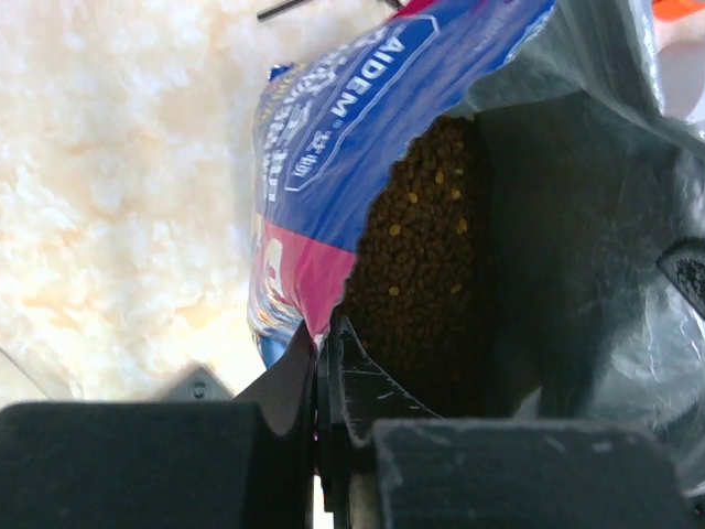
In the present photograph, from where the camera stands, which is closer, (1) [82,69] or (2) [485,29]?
(2) [485,29]

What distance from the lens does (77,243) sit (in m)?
0.387

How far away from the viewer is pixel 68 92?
1.214 feet

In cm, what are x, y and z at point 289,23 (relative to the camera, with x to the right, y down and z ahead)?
(-5.5, -20.7, 40.6)

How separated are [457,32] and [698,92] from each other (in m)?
0.462

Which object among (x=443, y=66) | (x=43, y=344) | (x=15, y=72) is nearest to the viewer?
(x=443, y=66)

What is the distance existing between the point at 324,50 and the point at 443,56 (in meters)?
0.329

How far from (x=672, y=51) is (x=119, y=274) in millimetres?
576

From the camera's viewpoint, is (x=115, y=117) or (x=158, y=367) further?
(x=158, y=367)

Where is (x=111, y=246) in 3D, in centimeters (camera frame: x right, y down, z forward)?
(-20.6, -1.6, 39.4)

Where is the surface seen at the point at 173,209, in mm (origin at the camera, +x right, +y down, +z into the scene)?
(-155, -47, 403)

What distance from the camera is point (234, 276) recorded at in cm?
42.3

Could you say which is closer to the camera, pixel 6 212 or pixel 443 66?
pixel 443 66

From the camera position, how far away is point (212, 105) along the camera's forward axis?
0.399 meters

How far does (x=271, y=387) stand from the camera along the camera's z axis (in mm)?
91

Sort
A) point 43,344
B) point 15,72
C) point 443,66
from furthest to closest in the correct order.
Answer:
1. point 43,344
2. point 15,72
3. point 443,66

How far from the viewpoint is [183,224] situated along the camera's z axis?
40.6 centimetres

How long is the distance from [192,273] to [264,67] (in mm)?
190

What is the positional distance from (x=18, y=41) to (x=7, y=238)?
157 mm

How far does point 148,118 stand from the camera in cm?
38.8

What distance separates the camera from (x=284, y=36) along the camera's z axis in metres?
0.406

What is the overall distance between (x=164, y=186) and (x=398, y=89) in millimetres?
328

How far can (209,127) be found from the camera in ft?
1.315
